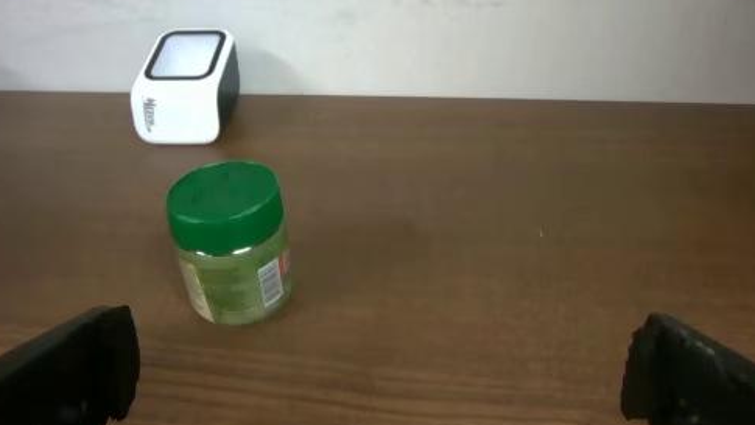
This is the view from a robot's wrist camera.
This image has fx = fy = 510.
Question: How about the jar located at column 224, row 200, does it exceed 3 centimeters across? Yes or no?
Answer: Yes.

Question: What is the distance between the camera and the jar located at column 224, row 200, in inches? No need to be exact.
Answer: 11 inches.

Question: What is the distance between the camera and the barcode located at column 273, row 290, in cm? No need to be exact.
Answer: 31 centimeters.

